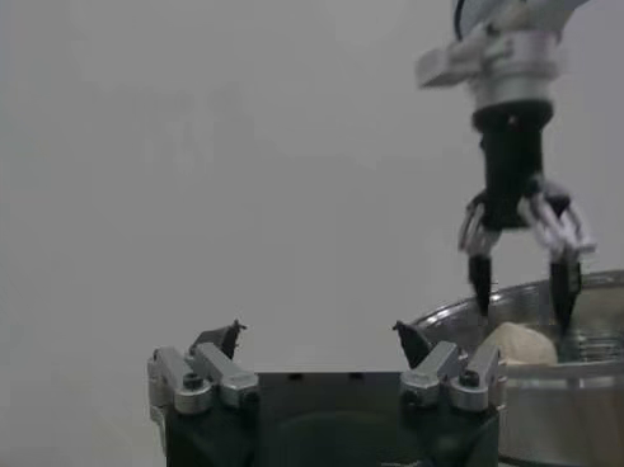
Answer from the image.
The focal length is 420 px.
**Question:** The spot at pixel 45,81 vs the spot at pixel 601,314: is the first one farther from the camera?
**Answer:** yes

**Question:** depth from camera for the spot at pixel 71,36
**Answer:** 619 mm

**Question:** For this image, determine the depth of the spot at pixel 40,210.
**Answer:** 623 mm

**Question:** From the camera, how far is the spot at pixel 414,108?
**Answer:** 688 mm

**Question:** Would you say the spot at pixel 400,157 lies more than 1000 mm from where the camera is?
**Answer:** no

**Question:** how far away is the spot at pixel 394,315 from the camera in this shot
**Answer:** 695 mm

